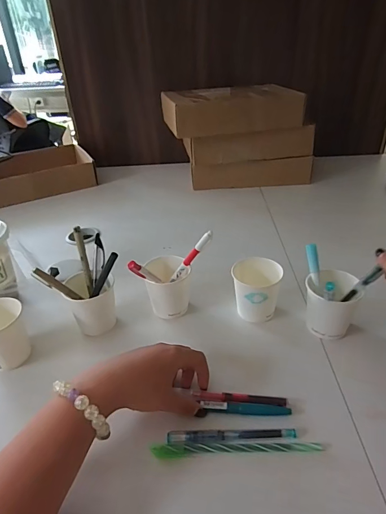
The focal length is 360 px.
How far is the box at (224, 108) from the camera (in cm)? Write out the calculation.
Edges: (163, 116), (305, 105)
Physical size parallel to the image plane ≈ 33.6 cm
Size in the image = √((305 − 163)² + (116 − 105)²) = 142 px
Depth = focal length × physical size ÷ size in the image = 360 × 33.6 ÷ 142 = 85.2 cm
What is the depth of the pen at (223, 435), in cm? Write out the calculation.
Edges: (166, 437), (296, 434)
Physical size parallel to the image plane ≈ 13.3 cm
Size in the image = √((296 − 166)² + (437 − 434)²) = 130 px
Depth = focal length × physical size ÷ size in the image = 360 × 13.3 ÷ 130 = 36.8 cm
